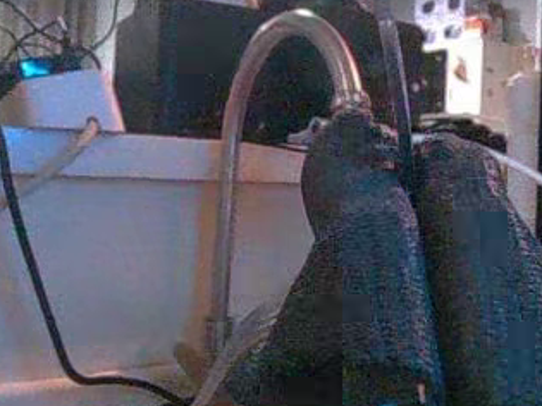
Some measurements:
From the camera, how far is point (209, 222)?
630 mm.
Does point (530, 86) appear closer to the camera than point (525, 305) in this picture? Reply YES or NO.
NO.
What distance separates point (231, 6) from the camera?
720 mm.
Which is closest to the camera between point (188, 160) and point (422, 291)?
Point (422, 291).
